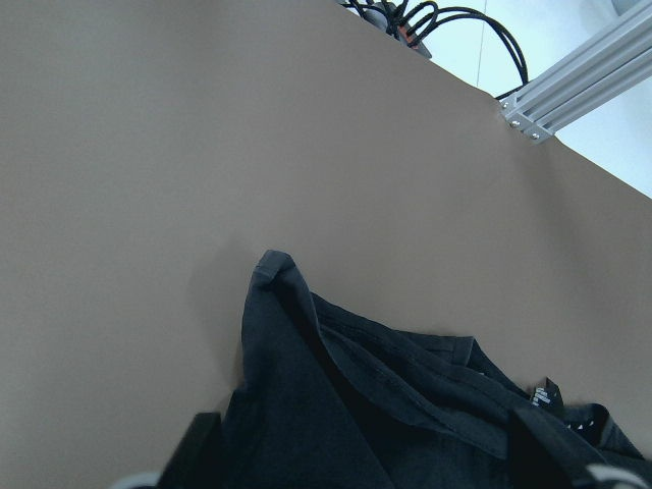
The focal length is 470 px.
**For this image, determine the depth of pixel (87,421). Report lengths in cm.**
29.3 centimetres

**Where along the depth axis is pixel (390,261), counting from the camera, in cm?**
43.3 centimetres

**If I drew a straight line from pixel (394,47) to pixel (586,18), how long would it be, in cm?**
67.0 centimetres

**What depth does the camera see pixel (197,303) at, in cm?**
34.5 centimetres

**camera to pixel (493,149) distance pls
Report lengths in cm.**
54.9 centimetres

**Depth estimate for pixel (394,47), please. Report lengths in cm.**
52.5 centimetres

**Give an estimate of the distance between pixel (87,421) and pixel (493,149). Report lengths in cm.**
48.1 centimetres

